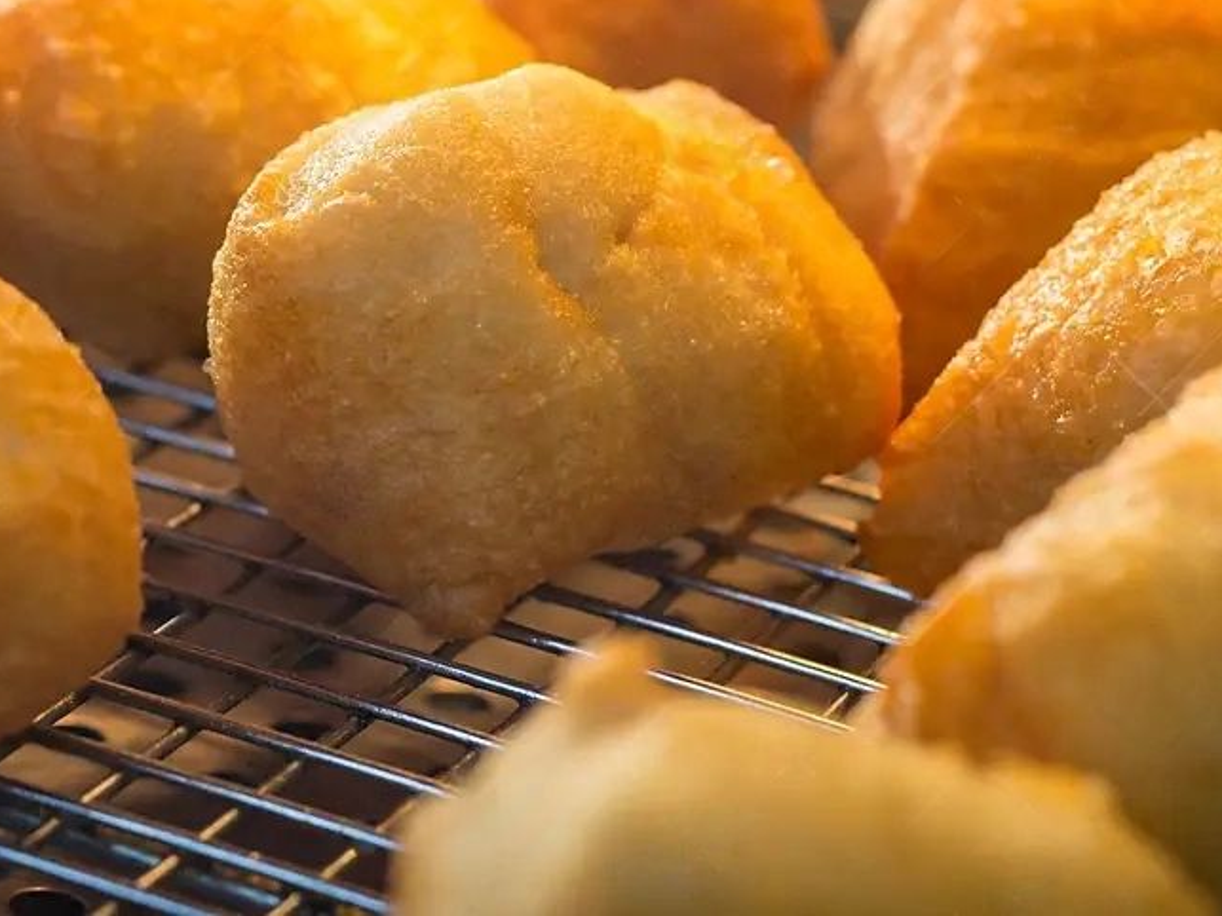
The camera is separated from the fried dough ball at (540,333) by 0.34 m.
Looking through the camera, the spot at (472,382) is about 0.34 m away.
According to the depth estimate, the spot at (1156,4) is 0.40 m from the camera.
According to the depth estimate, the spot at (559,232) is 0.34 m from the camera.
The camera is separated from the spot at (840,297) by 0.36 m.
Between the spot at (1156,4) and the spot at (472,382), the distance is 0.11 m.
